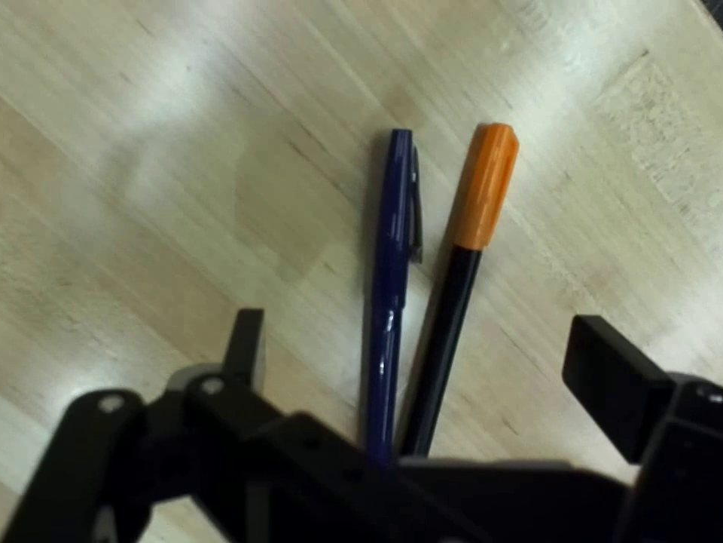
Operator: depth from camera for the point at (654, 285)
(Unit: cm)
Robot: Roughly 21.4 centimeters from the viewpoint.
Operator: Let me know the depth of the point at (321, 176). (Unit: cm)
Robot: It's roughly 18.3 centimeters from the lens.
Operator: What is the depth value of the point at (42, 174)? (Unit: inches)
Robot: It's roughly 6.6 inches from the lens.
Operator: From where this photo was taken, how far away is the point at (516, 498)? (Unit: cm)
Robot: Around 8.9 centimeters.
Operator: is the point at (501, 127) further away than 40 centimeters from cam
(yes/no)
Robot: No
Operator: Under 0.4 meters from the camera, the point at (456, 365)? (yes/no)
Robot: Yes
